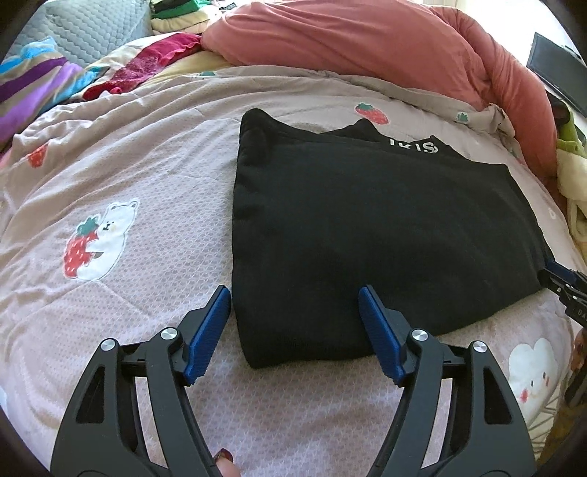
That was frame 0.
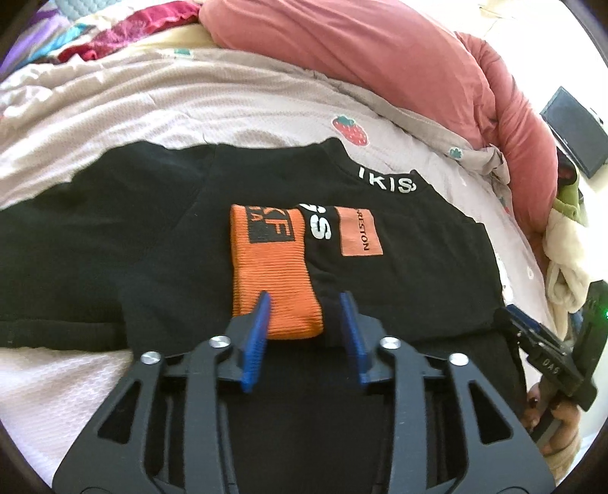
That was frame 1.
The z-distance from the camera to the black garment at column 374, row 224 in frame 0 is 15.0 cm.
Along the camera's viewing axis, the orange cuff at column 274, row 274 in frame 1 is 13.7 cm out.
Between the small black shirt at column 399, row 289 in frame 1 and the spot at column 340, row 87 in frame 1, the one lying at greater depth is the spot at column 340, row 87 in frame 1.
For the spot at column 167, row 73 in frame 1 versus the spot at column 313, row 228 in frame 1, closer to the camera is the spot at column 313, row 228 in frame 1.
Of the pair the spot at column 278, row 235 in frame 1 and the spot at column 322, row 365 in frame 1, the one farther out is the spot at column 278, row 235 in frame 1.
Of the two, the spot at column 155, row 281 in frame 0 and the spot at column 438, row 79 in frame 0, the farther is the spot at column 438, row 79 in frame 0.
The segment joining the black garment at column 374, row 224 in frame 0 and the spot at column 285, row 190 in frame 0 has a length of 6.9 cm.
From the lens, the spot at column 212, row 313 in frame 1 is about 11.4 cm away.
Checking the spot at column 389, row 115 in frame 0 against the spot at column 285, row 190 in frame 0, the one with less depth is the spot at column 285, row 190 in frame 0.
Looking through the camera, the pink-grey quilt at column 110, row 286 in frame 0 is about 12.4 cm away.
